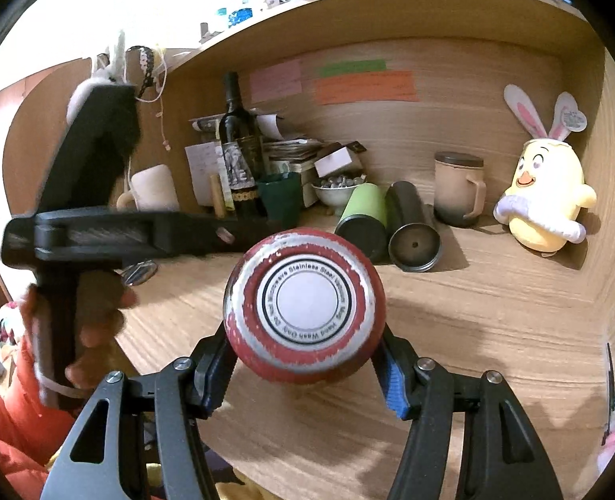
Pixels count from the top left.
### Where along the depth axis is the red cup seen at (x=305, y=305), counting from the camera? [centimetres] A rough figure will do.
~8 cm

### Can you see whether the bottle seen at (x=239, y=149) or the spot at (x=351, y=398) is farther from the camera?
the bottle seen at (x=239, y=149)

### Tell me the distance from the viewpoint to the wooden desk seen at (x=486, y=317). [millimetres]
~188 mm

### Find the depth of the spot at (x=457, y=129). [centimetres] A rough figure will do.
~35 cm

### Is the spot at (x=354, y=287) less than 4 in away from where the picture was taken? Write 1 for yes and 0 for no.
1

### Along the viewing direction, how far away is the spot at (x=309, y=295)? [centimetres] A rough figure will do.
~8 cm

